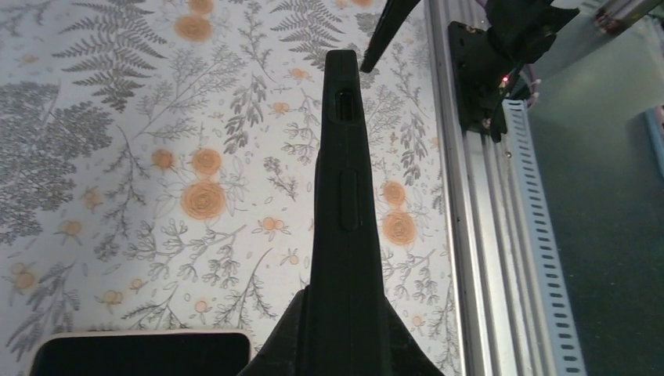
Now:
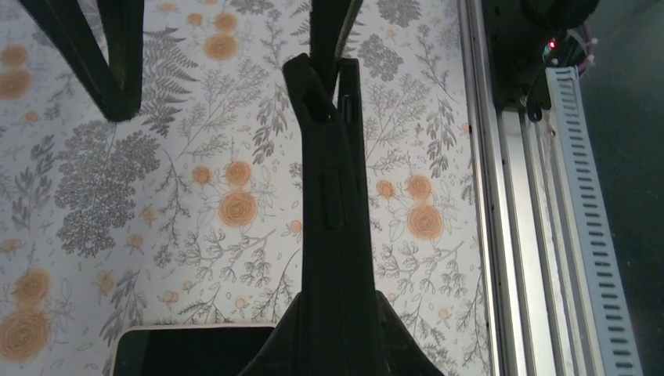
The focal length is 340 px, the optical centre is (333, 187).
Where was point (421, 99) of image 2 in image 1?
[396, 110]
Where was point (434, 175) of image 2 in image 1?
[407, 183]
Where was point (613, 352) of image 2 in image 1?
[563, 358]
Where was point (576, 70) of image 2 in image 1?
[525, 103]
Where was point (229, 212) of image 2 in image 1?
[194, 203]
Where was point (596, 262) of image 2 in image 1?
[546, 274]
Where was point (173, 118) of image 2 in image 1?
[132, 93]
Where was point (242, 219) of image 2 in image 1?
[208, 212]
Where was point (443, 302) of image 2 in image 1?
[417, 309]
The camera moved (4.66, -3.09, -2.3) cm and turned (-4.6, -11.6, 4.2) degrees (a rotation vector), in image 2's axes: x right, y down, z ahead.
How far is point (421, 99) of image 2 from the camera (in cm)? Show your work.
In image 1: (396, 110)
Lens distortion: small
With the camera's turn undone = (396, 110) rotated by (4.6, 11.6, -4.2) degrees = (466, 68)
Parallax in x = 466 − 421 = 45 px
Pixels from centre = 466 − 333 = 133 px
Depth = (focal length × move right − pixels from centre × move ahead) ÷ parallax = (340 × 4.66 − 133 × (-2.3)) ÷ 45 = (1584.4 − (-305.9)) ÷ 45 = 1890.3 ÷ 45 = 42.0 cm
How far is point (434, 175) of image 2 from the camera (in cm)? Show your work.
In image 1: (407, 183)
Lens distortion: small
With the camera's turn undone = (407, 183) rotated by (4.6, 11.6, -4.2) degrees = (482, 146)
Parallax in x = 482 − 434 = 48 px
Pixels from centre = 482 − 333 = 149 px
Depth = (focal length × move right − pixels from centre × move ahead) ÷ parallax = (340 × 4.66 − 149 × (-2.3)) ÷ 48 = (1584.4 − (-342.7)) ÷ 48 = 1927.1 ÷ 48 = 40.1 cm
